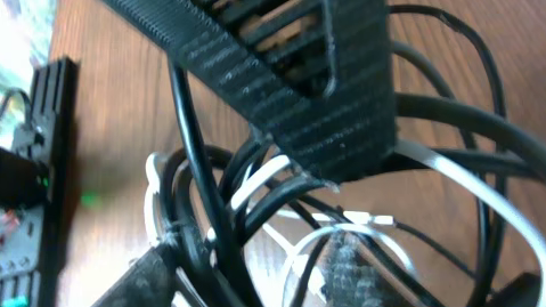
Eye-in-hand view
How far does the point at 252,259 lie from the point of view of this shot (centimetres)? 33.1 cm
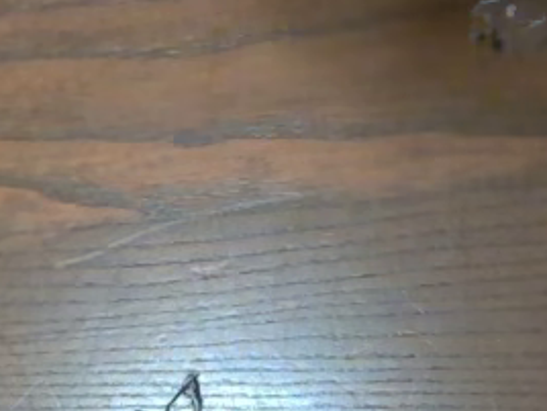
How far does the point at 347,279 lie from the point of view of this shot (centimetres)? 19.7 cm
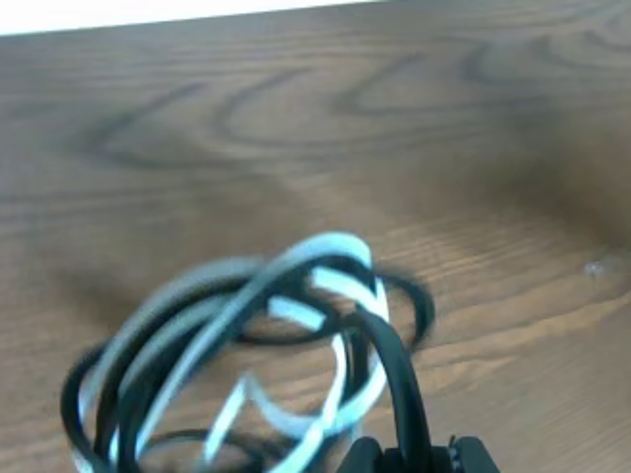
How far does the point at 289,37 lie from the point of view of this shot (centimetres)? 54.9 cm
